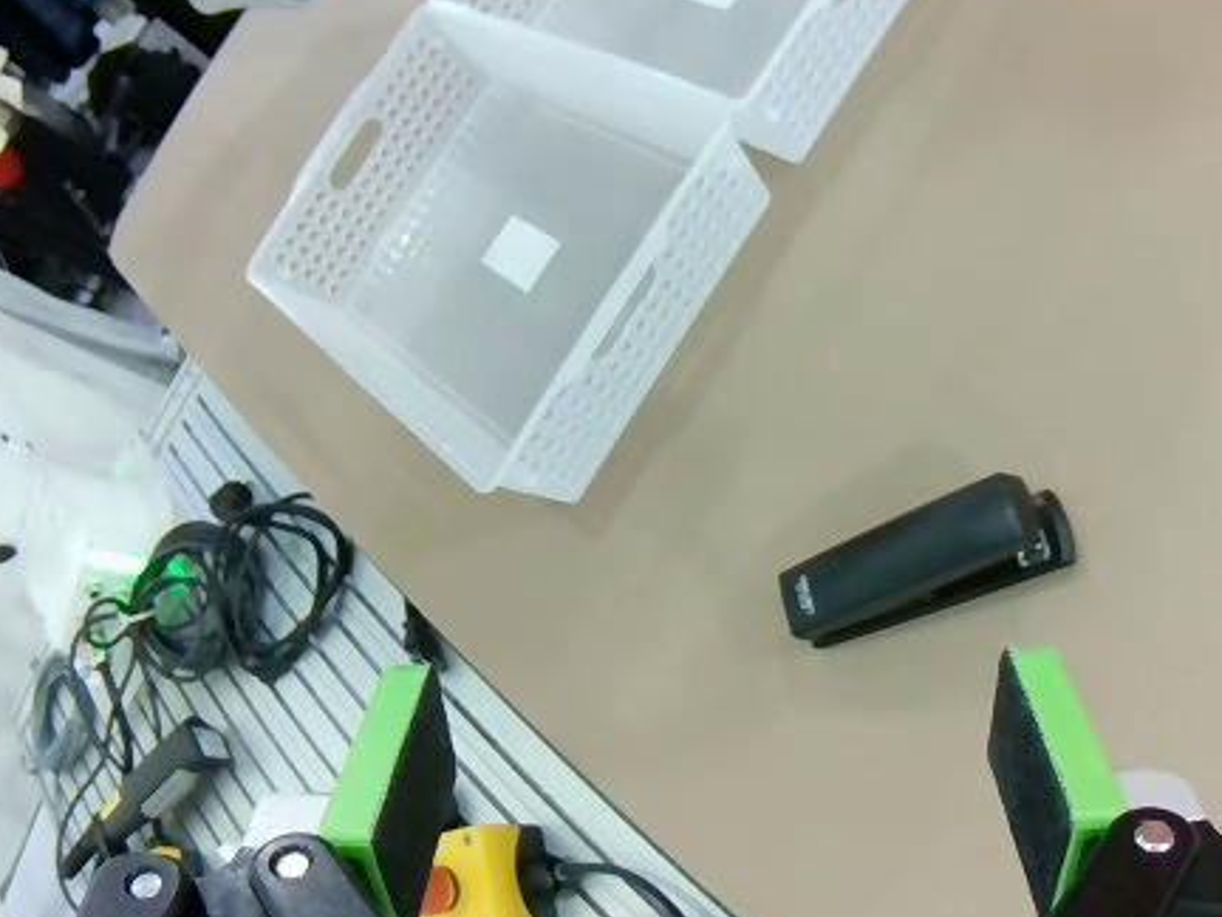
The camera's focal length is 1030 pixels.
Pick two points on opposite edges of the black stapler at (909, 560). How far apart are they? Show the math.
True size ≈ 12.0 cm
Edge pixels: (784, 602), (1061, 510)
Size in pixels = √((1061 − 784)² + (602 − 510)²) = 292 px
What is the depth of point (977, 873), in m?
0.377
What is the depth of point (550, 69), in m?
0.585
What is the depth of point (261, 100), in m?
0.840
